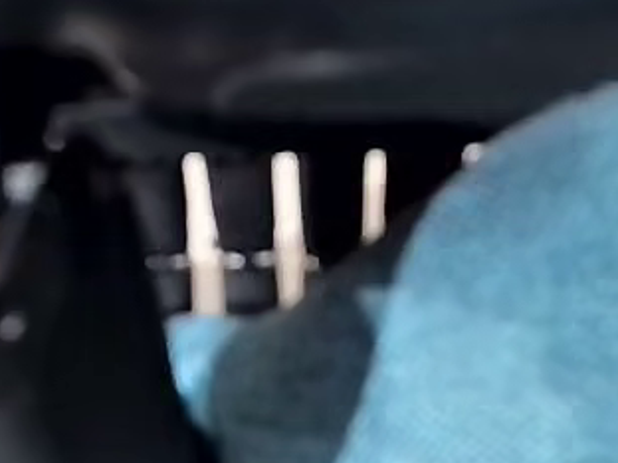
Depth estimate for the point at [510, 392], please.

around 9.9 centimeters

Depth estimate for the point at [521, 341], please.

around 10.1 centimeters

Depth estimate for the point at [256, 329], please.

around 11.3 centimeters

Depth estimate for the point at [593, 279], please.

around 10.1 centimeters

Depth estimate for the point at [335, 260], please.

around 13.4 centimeters

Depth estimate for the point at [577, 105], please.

around 10.5 centimeters

